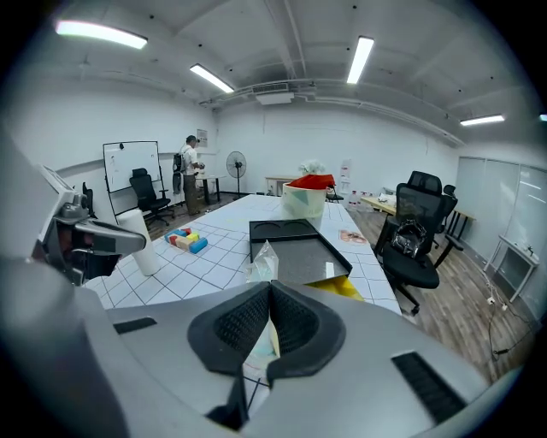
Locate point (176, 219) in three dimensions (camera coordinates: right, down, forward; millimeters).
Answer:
(-2014, 52, 2358)

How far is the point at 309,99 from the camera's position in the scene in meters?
2.54

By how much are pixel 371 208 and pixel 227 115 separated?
17.820 ft

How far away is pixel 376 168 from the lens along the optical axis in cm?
278.4

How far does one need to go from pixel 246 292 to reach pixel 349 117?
4266 millimetres

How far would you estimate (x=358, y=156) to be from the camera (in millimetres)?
2873

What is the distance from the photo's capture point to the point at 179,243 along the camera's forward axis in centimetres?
38.2

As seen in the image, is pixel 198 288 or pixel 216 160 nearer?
pixel 198 288

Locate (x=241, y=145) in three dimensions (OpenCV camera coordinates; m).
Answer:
(-1.000, -2.320, 3.842)

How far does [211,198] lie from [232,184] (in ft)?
2.85

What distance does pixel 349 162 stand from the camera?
9.879ft

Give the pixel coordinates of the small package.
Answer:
[258,264]

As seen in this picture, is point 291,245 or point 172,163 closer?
point 291,245

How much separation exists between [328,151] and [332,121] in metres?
0.85

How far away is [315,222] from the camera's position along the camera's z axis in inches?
19.32

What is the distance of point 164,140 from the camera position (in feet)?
7.78

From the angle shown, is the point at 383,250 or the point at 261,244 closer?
the point at 261,244

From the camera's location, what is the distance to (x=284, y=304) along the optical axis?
0.09 meters

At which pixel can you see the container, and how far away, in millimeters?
[301, 257], 286 millimeters
